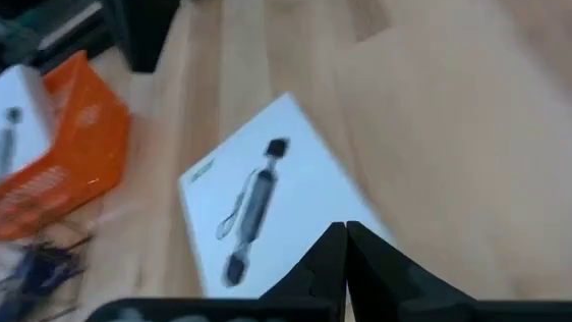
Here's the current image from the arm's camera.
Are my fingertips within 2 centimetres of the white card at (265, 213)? no
